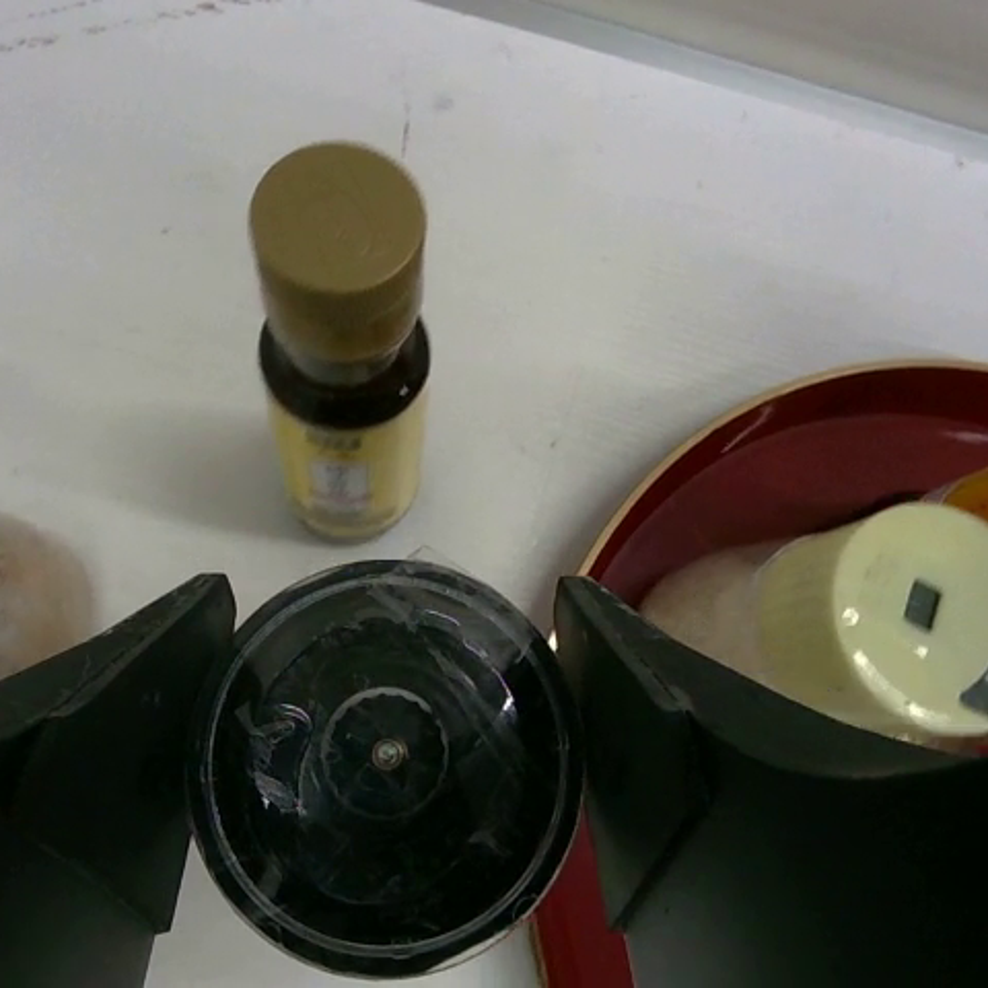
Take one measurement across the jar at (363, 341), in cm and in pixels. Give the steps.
True size ≈ 3.4 cm
Edge pixels: (259, 345), (426, 339)
Size in pixels = √((426 − 259)² + (345 − 339)²) = 167 px
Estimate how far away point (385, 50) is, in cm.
31.9
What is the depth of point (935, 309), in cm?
30.8
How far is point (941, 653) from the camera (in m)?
0.16
